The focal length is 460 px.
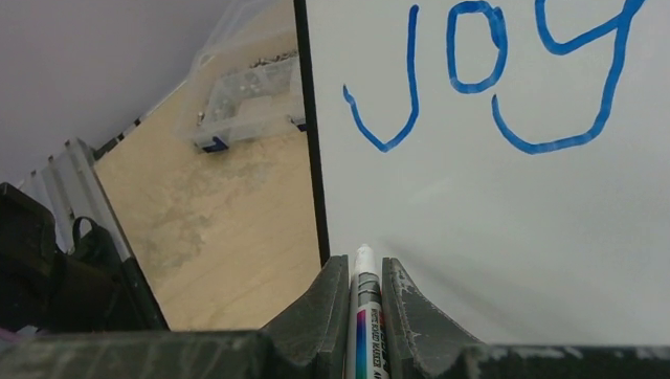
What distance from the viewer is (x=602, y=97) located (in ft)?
0.478

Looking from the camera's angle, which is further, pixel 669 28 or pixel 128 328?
pixel 128 328

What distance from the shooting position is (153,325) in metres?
0.417

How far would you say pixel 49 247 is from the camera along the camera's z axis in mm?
383

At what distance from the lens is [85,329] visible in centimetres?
41.6

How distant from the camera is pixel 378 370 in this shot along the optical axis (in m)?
0.092

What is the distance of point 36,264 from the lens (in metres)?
0.361

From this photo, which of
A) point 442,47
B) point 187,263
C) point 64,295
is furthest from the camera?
point 187,263

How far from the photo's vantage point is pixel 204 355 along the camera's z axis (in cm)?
3.5

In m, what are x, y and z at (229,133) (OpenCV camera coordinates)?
(-0.108, -0.058, 0.486)

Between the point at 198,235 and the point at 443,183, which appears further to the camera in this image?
the point at 198,235

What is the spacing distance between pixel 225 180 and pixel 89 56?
0.282m

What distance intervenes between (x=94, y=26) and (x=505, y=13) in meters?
0.576

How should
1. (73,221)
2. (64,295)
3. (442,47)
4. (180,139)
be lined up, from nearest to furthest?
(442,47)
(64,295)
(180,139)
(73,221)

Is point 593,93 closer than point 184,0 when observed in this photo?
Yes

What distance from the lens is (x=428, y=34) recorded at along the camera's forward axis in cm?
16.7

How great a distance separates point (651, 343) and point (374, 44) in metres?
0.158

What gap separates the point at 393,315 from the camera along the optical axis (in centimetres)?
9.5

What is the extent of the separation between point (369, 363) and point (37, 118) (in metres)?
0.652

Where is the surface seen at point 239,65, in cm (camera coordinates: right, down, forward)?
(-11.1, -14.5, 54.5)

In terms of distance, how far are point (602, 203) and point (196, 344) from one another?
16.1 centimetres

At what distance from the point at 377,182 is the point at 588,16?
101 millimetres

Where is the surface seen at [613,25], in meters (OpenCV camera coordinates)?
(0.090, -0.053, 0.138)
